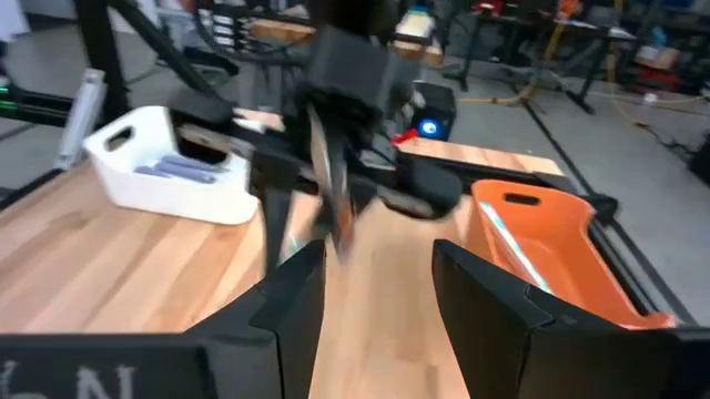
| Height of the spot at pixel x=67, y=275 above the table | 0mm. |
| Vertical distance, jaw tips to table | 216mm. |
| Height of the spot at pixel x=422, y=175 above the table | 185mm. |
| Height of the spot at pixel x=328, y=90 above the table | 234mm. |
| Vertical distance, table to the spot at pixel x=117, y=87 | 87mm. |
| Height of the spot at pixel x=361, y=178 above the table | 175mm. |
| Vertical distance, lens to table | 290mm. |
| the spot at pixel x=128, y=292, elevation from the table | 0mm. |
